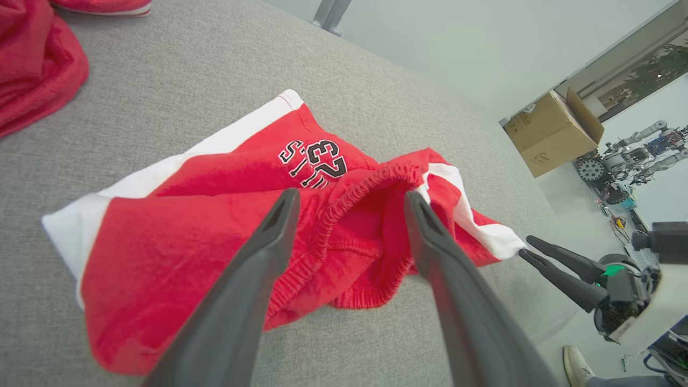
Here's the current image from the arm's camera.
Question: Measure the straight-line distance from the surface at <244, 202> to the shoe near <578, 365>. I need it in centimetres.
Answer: roughly 120.7 centimeters

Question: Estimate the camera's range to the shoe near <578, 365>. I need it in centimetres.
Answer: roughly 79.9 centimeters

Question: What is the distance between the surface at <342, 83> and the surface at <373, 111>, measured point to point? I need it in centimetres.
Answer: roughly 4.9 centimeters

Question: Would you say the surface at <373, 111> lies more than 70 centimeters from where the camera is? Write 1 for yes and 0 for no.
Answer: 0

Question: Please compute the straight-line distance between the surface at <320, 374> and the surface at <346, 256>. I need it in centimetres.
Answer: roughly 8.4 centimeters

